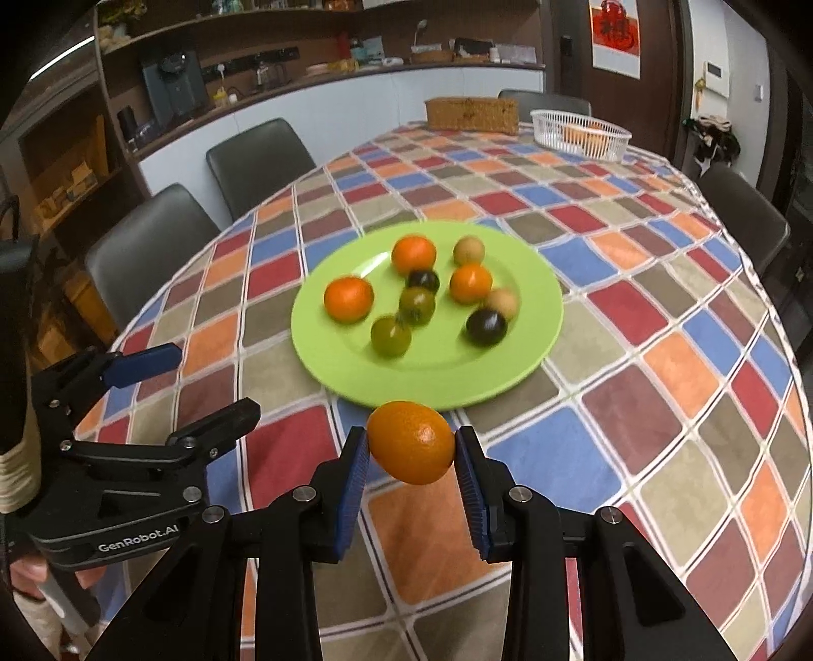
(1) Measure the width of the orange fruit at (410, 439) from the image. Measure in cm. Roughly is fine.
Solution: 4 centimetres.
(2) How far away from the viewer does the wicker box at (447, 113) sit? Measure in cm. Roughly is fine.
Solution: 68 centimetres.
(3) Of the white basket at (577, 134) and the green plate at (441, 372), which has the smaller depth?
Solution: The green plate.
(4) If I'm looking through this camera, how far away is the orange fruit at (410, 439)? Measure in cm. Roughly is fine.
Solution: 11 centimetres.
